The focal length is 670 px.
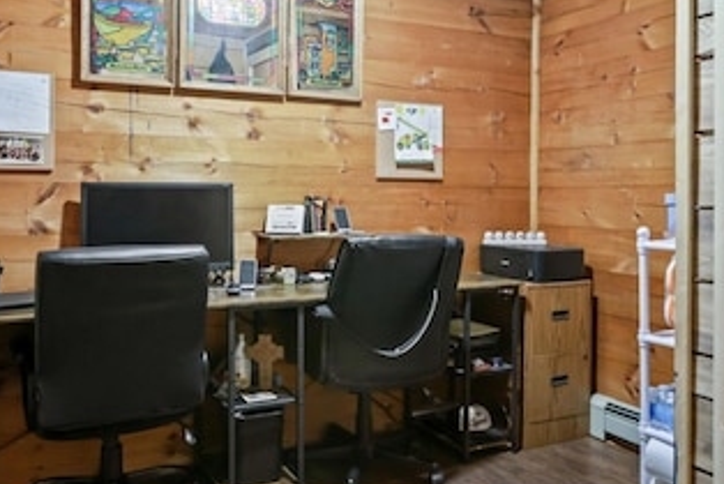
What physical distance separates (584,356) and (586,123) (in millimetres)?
1129

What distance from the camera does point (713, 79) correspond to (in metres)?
1.80

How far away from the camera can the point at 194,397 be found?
2.21m

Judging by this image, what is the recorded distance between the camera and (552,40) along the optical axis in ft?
11.5

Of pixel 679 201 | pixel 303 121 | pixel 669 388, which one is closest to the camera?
pixel 679 201

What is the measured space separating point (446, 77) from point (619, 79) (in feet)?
2.67

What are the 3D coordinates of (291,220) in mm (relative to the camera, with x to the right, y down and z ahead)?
(-310, -103, 2916)

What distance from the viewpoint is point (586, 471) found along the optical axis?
2899 mm

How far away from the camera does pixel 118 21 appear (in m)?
2.61

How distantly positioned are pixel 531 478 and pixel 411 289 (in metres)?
0.98

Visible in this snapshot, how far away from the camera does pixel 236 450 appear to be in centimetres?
250

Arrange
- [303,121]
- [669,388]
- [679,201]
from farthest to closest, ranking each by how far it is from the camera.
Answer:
1. [303,121]
2. [669,388]
3. [679,201]

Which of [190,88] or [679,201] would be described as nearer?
[679,201]

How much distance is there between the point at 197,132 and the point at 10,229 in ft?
2.67

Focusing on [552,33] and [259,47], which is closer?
[259,47]

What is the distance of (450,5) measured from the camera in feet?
11.0

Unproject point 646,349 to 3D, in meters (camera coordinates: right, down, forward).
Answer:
(1.08, 0.40, 2.62)

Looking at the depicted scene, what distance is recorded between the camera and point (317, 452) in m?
3.00

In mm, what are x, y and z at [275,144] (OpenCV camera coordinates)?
(-391, -446, 2972)

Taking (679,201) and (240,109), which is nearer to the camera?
(679,201)

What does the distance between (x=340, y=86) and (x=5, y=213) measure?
151 cm

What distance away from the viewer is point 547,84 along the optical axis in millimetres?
3559

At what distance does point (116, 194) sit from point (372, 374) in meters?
1.16
